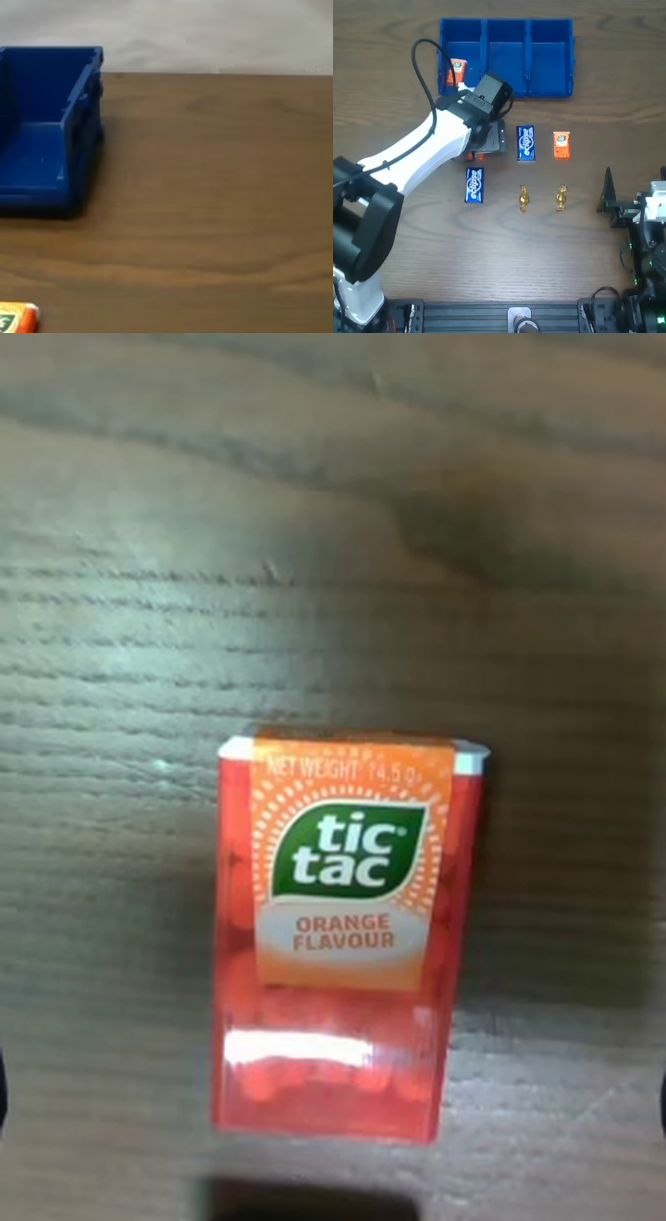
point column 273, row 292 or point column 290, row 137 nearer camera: point column 273, row 292
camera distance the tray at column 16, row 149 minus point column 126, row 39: -120 millimetres
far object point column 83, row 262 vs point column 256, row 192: point column 256, row 192
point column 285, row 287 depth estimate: 327 millimetres
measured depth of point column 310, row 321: 305 millimetres
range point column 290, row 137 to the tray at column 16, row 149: 261 millimetres
